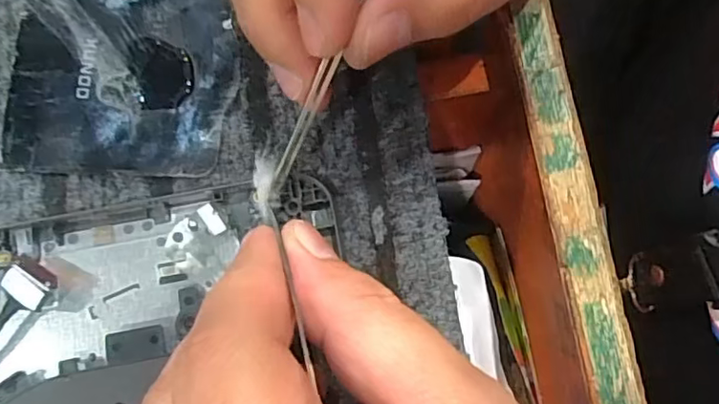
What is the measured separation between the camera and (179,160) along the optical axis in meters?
0.197

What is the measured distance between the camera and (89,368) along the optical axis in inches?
6.86

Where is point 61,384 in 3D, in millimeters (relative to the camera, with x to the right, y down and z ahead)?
(-87, 54, 171)

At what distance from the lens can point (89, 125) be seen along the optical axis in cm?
20.1

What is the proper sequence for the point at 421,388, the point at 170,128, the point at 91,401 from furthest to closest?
the point at 170,128, the point at 91,401, the point at 421,388

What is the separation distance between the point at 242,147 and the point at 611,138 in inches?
10.58

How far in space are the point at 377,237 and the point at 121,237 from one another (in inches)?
3.25

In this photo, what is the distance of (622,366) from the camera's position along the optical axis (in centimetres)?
18.0

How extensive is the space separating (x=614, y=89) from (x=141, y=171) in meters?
0.303

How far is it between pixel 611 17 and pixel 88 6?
30.7 centimetres

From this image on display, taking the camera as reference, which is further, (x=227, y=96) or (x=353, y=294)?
(x=227, y=96)

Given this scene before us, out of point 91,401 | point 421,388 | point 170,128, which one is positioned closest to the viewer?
point 421,388

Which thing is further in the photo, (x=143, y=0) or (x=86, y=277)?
(x=143, y=0)

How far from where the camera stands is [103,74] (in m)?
0.205

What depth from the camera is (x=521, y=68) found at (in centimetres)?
20.7

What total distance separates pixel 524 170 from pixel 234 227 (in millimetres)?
109

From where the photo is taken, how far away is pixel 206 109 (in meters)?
0.201

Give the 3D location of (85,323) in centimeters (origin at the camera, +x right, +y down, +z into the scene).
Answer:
(-8.5, 3.8, 18.1)

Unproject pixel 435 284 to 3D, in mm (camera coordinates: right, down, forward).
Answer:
(25, 27, 186)

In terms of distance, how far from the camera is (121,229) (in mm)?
189

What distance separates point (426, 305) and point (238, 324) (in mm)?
90

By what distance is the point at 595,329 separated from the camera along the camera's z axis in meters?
0.183

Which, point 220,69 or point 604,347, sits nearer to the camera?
point 604,347
